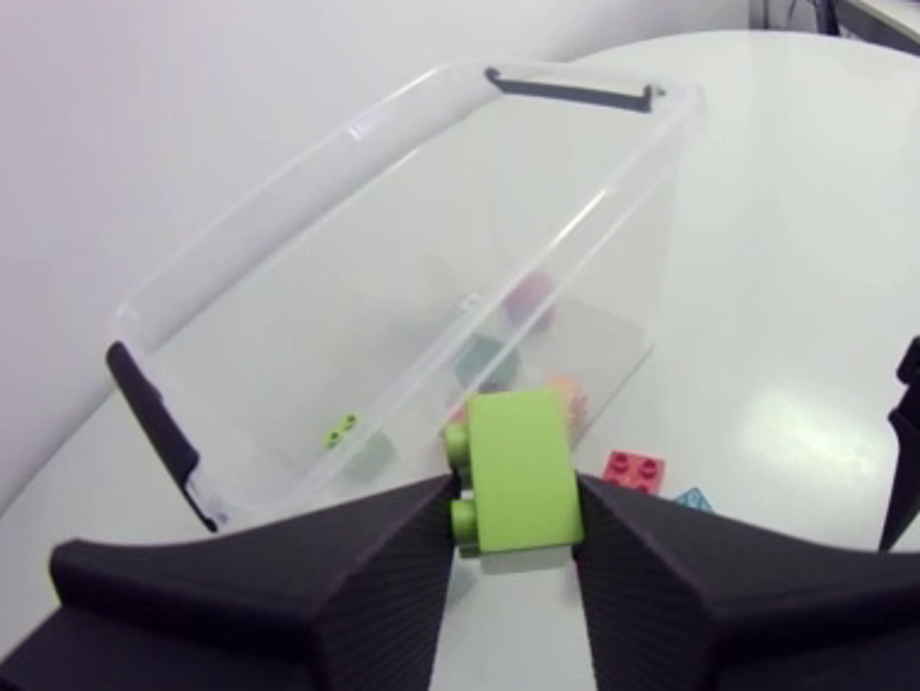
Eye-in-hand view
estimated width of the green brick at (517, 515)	1.9 cm
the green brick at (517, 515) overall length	2.9 cm
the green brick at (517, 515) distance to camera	9.5 cm
